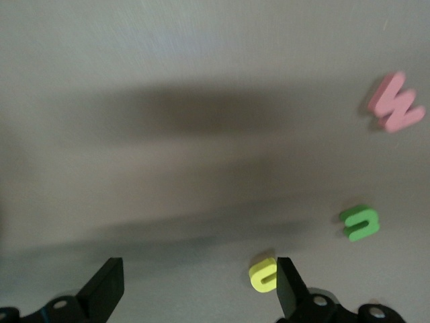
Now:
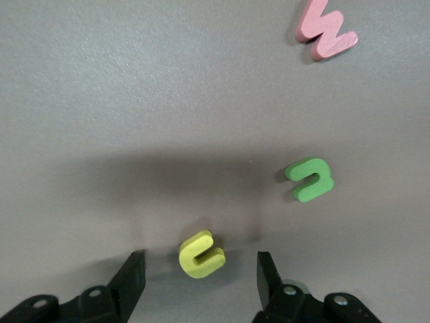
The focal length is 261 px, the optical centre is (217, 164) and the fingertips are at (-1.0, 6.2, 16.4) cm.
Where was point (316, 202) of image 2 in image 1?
[362, 241]
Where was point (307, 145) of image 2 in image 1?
[362, 195]
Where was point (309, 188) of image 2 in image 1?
[358, 231]
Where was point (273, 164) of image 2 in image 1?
[330, 210]
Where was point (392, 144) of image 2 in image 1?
out of view
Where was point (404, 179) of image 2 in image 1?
out of view
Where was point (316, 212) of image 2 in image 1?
[360, 246]
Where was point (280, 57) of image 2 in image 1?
[348, 126]
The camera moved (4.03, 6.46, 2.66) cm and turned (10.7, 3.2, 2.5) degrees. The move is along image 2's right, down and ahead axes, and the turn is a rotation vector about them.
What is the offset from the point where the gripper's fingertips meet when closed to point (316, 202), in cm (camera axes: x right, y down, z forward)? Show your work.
Match in image 1: (362, 241)
Lens distortion: small
Corrected for the turn = (362, 241) rotated by (-10.7, -3.2, -2.5) degrees = (358, 288)
Parallax in y = 288 − 202 = 86 px
Pixels from centre = 288 − 164 = 124 px
Depth = (focal length × move down − pixels from centre × move ahead) / parallax = (261 × 6.46 − 124 × 2.66) / 86 = (1686.06 − 329.84) / 86 = 1356.22 / 86 = 15.8 cm
Right of the camera = (x − centre x) × depth / focal length = (316 − 217) × 15.8 / 261 = 6.0 cm
Down from the camera = (y − centre y) × depth / focal length = (202 − 164) × 15.8 / 261 = 2.3 cm
From the fingertips = (right, down, depth) − fingertips = (6.0, 2.3, 15.8) − (-1.0, 6.2, 16.4) = (7.0, -3.9, -0.6) cm
Would the fingertips close on that exact spot? no
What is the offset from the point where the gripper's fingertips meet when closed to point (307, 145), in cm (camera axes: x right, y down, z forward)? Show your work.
Match in image 1: (362, 195)
Lens distortion: small
Corrected for the turn = (362, 195) rotated by (-10.7, -3.2, -2.5) degrees = (351, 238)
Parallax in y = 238 − 145 = 93 px
Pixels from centre = 238 − 164 = 74 px
Depth = (focal length × move down − pixels from centre × move ahead) / parallax = (261 × 6.46 − 74 × 2.66) / 93 = (1686.06 − 196.84) / 93 = 1489.22 / 93 = 16.0 cm
Right of the camera = (x − centre x) × depth / focal length = (307 − 217) × 16.0 / 261 = 5.5 cm
Down from the camera = (y − centre y) × depth / focal length = (145 − 164) × 16.0 / 261 = -1.2 cm
From the fingertips = (right, down, depth) − fingertips = (5.5, -1.2, 16.0) − (-1.0, 6.2, 16.4) = (6.5, -7.4, -0.4) cm
Would the fingertips close on that exact spot? no
